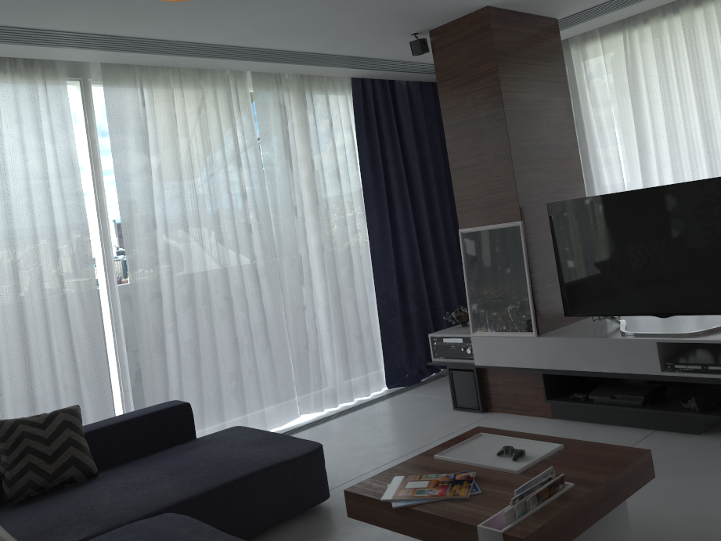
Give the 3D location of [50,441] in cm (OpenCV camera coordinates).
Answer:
(-143, 78, 328)

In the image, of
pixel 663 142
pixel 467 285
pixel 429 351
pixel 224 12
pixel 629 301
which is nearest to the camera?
pixel 224 12

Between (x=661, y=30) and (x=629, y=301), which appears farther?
(x=661, y=30)

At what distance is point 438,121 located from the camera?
6322 millimetres

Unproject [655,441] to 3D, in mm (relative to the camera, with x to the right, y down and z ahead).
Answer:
(1507, 870, 3624)

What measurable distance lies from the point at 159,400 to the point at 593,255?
2.78 m

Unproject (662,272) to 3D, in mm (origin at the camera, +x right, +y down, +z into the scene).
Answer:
(1640, 7, 3763)

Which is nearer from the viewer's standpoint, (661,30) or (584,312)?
(584,312)

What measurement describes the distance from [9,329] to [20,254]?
0.42m

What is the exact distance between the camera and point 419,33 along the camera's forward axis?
453 centimetres

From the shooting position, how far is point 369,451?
4185 millimetres

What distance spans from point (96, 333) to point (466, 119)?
8.67 feet

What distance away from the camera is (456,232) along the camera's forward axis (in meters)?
6.37

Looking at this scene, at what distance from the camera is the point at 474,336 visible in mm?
4569

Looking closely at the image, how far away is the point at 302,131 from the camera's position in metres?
5.24

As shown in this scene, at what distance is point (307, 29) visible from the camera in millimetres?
4096

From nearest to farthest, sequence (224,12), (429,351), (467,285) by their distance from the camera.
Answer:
(224,12) → (467,285) → (429,351)

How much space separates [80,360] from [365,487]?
227 cm

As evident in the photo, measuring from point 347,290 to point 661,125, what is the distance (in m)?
2.66

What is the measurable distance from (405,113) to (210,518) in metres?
3.95

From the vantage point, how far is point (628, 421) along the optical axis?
12.8 feet

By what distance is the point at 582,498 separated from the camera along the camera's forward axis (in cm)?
226
